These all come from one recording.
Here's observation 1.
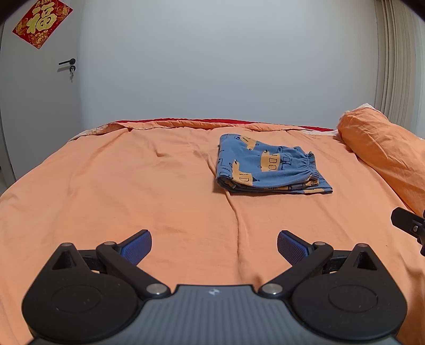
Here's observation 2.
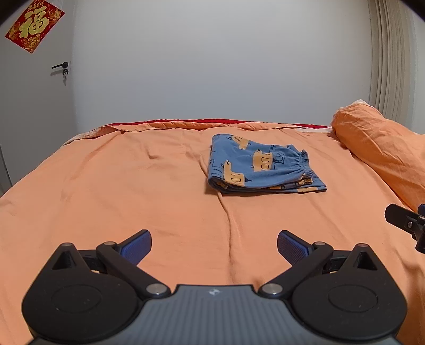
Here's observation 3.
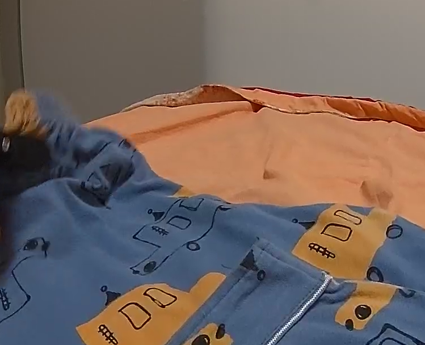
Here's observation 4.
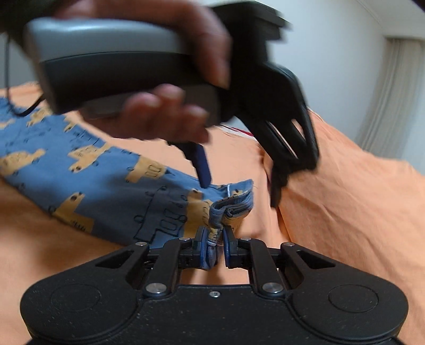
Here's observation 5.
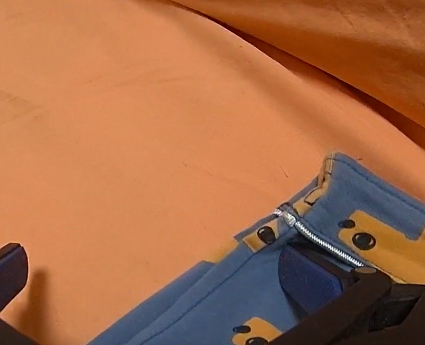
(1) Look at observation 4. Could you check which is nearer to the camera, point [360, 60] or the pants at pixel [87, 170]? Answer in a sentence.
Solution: Looking at point [360, 60] and the pants at pixel [87, 170], the camera sits closer to the pants at pixel [87, 170].
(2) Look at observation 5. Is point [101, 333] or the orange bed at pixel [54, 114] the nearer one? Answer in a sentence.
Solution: Between the orange bed at pixel [54, 114] and point [101, 333], the nearer to the camera turns out to be point [101, 333].
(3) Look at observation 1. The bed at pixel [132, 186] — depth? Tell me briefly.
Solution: The depth of the bed at pixel [132, 186] is 0.34 m.
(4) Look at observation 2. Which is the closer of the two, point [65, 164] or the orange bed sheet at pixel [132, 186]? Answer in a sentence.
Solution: Checking point [65, 164] against the orange bed sheet at pixel [132, 186], the one with less depth is the orange bed sheet at pixel [132, 186].
